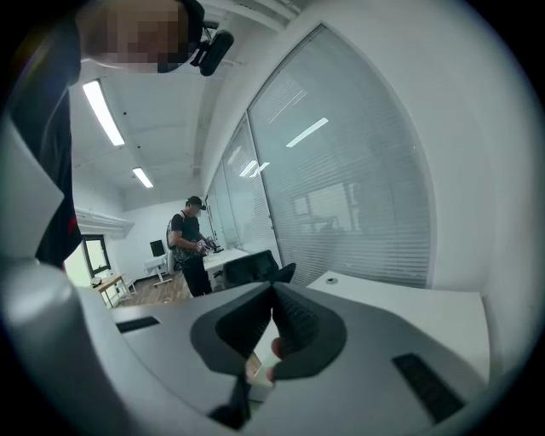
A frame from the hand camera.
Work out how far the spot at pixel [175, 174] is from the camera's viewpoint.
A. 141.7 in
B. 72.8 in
A
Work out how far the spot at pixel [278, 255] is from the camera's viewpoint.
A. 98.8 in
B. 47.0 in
B
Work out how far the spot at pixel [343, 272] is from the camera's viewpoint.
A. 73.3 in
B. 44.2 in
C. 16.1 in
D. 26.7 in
D
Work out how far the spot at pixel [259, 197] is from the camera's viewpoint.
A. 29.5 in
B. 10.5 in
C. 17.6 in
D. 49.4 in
D
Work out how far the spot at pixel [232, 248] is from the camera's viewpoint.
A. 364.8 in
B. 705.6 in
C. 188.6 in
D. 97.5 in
D
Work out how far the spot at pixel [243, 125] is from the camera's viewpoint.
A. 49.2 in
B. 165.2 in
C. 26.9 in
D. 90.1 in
A
